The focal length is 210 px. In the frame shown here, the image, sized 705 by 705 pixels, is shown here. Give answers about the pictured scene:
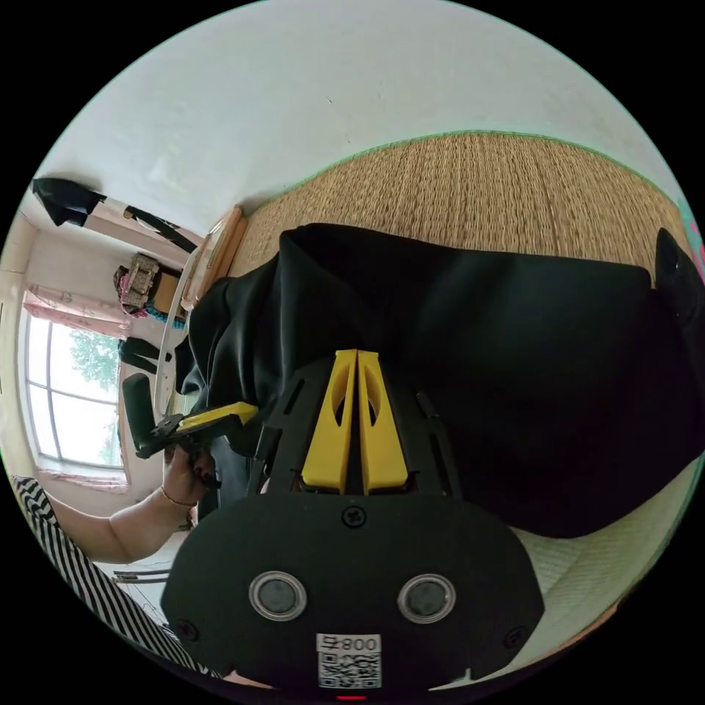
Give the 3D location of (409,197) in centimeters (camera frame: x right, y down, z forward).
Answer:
(7.3, -22.5, 23.2)

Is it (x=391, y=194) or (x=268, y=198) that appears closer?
(x=391, y=194)

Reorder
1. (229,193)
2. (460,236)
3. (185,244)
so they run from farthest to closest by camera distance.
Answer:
(185,244), (229,193), (460,236)

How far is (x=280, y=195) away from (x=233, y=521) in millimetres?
708

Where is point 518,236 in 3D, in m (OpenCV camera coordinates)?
(0.167, -0.128, 0.153)

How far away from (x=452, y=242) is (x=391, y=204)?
0.12 metres

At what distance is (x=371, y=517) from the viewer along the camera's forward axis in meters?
0.04

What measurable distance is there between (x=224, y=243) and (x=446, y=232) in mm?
676

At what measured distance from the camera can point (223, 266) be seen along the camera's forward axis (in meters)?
0.57

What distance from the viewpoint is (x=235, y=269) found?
553 millimetres

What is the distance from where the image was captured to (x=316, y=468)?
63 mm

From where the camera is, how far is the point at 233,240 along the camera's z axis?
56.2 centimetres

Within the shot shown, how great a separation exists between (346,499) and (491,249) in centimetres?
24.1

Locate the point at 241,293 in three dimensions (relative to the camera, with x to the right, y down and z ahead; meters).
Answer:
(-0.199, -0.113, 0.315)

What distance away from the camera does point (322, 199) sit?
346mm

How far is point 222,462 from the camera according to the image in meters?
0.42

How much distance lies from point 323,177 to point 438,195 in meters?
0.31

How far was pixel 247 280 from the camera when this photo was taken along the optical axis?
12.34 inches

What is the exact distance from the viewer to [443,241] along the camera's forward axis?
0.657ft

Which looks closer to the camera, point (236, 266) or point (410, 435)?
point (410, 435)

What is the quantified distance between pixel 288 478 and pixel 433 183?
1.117 feet

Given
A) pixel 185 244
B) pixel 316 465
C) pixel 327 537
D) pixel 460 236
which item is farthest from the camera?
pixel 185 244

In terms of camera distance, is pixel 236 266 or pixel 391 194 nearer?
pixel 391 194
